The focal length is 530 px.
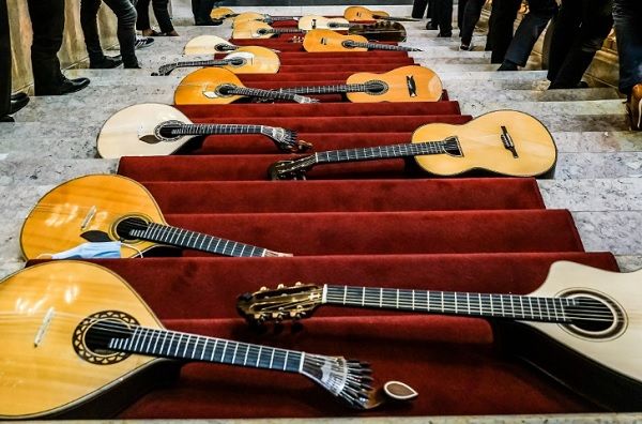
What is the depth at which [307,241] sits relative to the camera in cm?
159

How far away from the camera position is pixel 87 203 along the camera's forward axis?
5.36 ft

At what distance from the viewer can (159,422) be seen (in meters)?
0.82

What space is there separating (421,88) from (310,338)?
2.27 meters

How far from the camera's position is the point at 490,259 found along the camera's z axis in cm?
139

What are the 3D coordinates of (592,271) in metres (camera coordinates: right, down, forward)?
(0.61, 0.13, 1.19)

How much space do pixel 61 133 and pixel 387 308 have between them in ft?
7.07

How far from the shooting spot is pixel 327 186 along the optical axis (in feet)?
6.15

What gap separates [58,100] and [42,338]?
2.48m

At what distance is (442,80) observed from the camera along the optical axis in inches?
141

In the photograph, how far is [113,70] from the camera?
13.1ft

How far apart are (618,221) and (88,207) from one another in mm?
1684

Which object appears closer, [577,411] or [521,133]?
[577,411]

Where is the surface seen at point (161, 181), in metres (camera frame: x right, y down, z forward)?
(-0.62, -0.12, 2.05)

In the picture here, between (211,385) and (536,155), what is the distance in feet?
4.83

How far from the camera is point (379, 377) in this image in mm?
1109

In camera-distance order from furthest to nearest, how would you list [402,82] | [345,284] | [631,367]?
[402,82], [345,284], [631,367]

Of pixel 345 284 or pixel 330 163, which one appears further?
pixel 330 163

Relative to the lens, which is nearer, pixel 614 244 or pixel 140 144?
pixel 614 244

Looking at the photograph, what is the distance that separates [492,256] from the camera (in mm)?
1396

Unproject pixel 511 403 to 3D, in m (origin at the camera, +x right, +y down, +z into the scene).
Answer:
(0.38, 0.38, 1.06)

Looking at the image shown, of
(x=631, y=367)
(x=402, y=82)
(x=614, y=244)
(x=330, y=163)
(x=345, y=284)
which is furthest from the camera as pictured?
(x=402, y=82)

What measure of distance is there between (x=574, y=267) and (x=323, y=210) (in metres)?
0.86
